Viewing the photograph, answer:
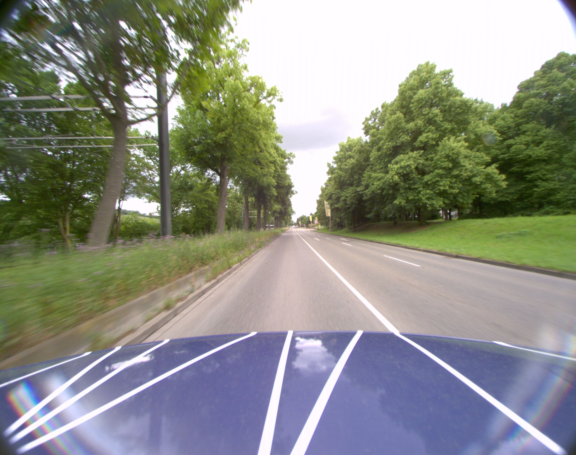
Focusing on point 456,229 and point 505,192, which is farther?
point 505,192

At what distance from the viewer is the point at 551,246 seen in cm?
890

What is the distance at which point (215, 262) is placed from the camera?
7273 mm

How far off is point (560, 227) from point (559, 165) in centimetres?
2069

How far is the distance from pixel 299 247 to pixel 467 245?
10620 mm

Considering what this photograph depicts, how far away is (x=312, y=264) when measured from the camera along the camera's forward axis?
29.3ft

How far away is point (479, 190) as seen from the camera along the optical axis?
17.2 m

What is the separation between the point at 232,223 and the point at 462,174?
54.7 m

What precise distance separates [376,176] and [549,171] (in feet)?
65.4

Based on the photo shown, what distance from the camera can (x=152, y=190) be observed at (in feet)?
87.5

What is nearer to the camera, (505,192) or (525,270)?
(525,270)

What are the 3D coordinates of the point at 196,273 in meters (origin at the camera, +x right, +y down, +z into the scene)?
(-2.52, 1.27, 5.69)

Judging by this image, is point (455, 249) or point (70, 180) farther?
point (70, 180)

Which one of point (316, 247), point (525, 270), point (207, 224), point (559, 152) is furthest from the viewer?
point (207, 224)

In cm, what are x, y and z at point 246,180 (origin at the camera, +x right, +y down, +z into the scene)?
(-440, -499, 2218)

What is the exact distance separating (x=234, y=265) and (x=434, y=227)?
20163 mm

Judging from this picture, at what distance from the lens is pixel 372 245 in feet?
58.7

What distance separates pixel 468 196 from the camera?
58.3 ft

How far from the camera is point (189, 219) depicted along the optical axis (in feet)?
118

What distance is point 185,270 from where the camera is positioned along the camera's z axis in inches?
215

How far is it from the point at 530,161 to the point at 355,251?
24.6m

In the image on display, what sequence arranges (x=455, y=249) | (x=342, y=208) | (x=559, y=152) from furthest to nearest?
(x=342, y=208)
(x=559, y=152)
(x=455, y=249)

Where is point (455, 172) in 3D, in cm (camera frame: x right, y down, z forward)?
(1396, -454, 1698)
